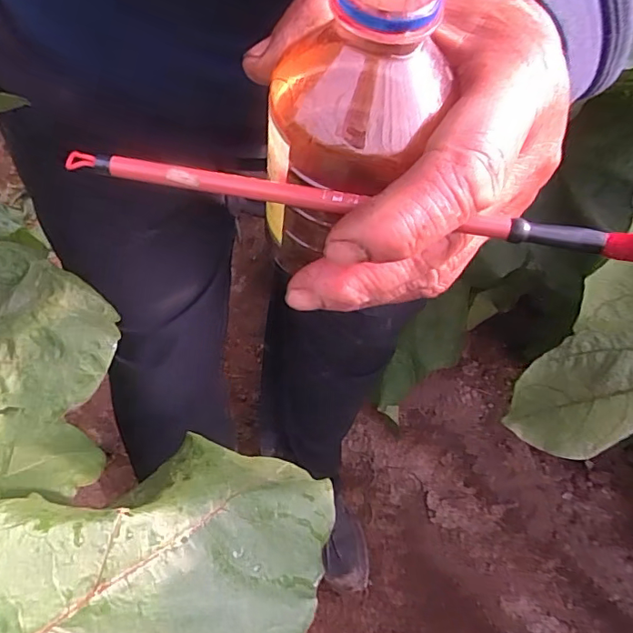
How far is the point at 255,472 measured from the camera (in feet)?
1.182

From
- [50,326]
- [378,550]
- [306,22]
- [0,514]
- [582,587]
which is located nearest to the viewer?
[306,22]

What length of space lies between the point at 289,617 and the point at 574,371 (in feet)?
0.960

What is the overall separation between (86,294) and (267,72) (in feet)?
1.071

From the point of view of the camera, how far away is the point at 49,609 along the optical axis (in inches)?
8.82

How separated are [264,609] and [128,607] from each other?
7.7 centimetres

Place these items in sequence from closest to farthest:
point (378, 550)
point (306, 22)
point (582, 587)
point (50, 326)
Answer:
1. point (306, 22)
2. point (50, 326)
3. point (582, 587)
4. point (378, 550)

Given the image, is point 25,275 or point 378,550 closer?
point 25,275

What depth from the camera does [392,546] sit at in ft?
2.901

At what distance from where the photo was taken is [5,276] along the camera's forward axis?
421 mm

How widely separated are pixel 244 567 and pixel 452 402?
0.672 m

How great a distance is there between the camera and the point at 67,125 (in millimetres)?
378

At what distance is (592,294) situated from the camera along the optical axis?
403 millimetres

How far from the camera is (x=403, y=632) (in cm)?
81.9

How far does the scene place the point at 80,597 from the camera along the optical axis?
0.232 meters

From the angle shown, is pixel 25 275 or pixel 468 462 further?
pixel 468 462

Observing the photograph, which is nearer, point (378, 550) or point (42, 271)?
point (42, 271)

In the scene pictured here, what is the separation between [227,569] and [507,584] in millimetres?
693

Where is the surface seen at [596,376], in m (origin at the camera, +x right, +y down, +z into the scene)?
(0.217, 0.046, 0.414)

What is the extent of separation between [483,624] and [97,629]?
740 mm

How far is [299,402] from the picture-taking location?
765 mm

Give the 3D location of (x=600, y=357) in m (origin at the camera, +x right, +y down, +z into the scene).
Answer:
(0.219, 0.031, 0.411)

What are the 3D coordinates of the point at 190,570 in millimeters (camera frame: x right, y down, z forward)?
(-66, 132, 267)
